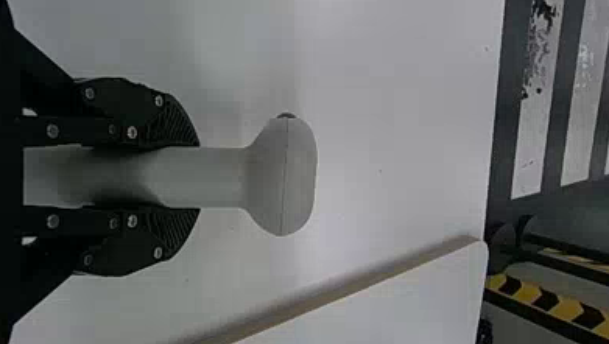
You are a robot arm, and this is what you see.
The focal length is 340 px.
### which one is more distant point (592, 69) or point (608, 204)
1: point (608, 204)
2: point (592, 69)
1

### Let me know the depth of point (410, 126).
1: 74 centimeters
2: 36 centimeters
2

### So how far away from us is point (377, 24) in this picture?
1: 16 centimeters
2: 65 centimeters
3: 32 centimeters
4: 8 centimeters
3

### depth of point (246, 38)
1: 16 centimeters
2: 25 centimeters
2

### What's the straight distance from point (377, 24) over to point (410, 126)?
1: 16 centimeters
2: 11 centimeters
2

### Please report the distance between the lens and point (502, 7).
1: 43 centimeters
2: 75 centimeters
3: 225 centimeters
4: 129 centimeters
1

### How far away does point (580, 77) sit from the point where this was shot?
1: 242 centimeters
2: 466 centimeters
3: 125 centimeters
1

